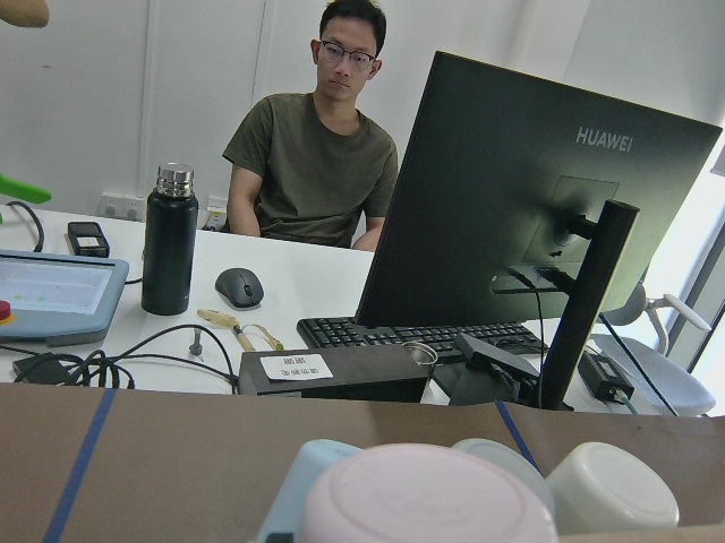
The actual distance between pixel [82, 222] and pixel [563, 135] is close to 0.86 metres.
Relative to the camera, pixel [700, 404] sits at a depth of 1.56 metres.
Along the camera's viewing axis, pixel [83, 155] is 2.16 metres out.
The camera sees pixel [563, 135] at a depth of 0.61 metres.
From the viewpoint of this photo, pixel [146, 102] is 2.12 metres away.
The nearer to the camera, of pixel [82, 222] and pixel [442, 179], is pixel [442, 179].
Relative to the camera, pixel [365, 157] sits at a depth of 1.52 metres.
